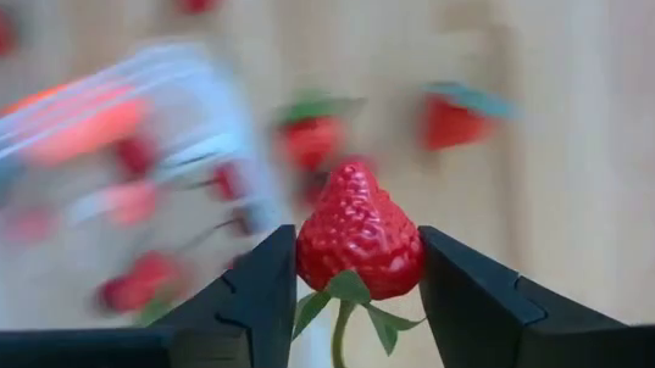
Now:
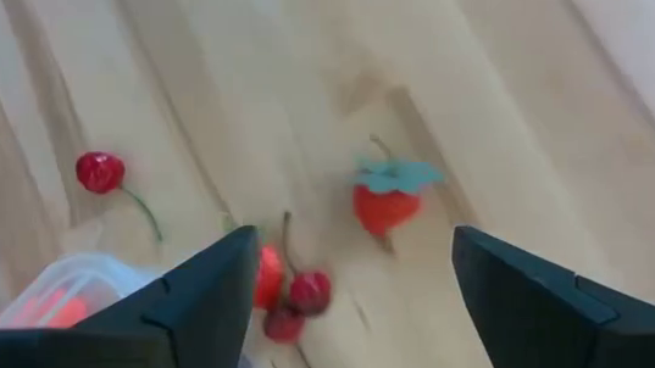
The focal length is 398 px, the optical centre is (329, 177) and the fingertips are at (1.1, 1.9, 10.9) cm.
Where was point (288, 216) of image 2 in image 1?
[363, 101]
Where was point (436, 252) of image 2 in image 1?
[476, 183]
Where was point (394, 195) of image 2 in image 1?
[464, 115]
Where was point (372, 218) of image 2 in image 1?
[436, 130]
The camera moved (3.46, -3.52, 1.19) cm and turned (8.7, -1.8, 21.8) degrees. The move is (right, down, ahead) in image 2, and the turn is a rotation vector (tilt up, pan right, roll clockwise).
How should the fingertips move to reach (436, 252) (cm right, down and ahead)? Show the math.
In image 1: (476, 183)
Lens distortion: small
Without the rotation = (476, 183) rotated by (-8.7, 1.8, -21.8) degrees = (494, 184)
Disparity in y = 184 − 252 = -68 px
Pixels from centre = 184 − 177 = 7 px
Depth = (focal length × move down − pixels from centre × move ahead) ÷ disparity = (398 × (-3.52) − 7 × 1.19) ÷ (-68) = (-1400.96 − 8.33) ÷ (-68) = -1409.29 ÷ (-68) = 20.7 cm
Right of the camera = (x − centre x) × depth ÷ focal length = (436 − 329) × 20.7 ÷ 398 = 5.6 cm
Down from the camera = (y − centre y) × depth ÷ focal length = (252 − 177) × 20.7 ÷ 398 = 3.9 cm
Offset = (right, down, depth) − fingertips = (5.6, 3.9, 20.7) − (1.1, 1.9, 10.9) = (4.5, 2.0, 9.8) cm
Between the fingers? no
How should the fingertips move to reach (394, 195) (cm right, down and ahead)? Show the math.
In image 1: (464, 115)
Lens distortion: small
Without the rotation = (464, 115) rotated by (-8.7, 1.8, -21.8) degrees = (454, 127)
Disparity in y = 127 − 195 = -68 px
Pixels from centre = 127 − 177 = -50 px
Depth = (focal length × move down − pixels from centre × move ahead) ÷ disparity = (398 × (-3.52) − (-50) × 1.19) ÷ (-68) = (-1400.96 − (-59.5)) ÷ (-68) = -1341.46 ÷ (-68) = 19.7 cm
Right of the camera = (x − centre x) × depth ÷ focal length = (394 − 329) × 19.7 ÷ 398 = 3.2 cm
Down from the camera = (y − centre y) × depth ÷ focal length = (195 − 177) × 19.7 ÷ 398 = 0.9 cm
Offset = (right, down, depth) − fingertips = (3.2, 0.9, 19.7) − (1.1, 1.9, 10.9) = (2.1, -1.0, 8.8) cm
Between the fingers? no
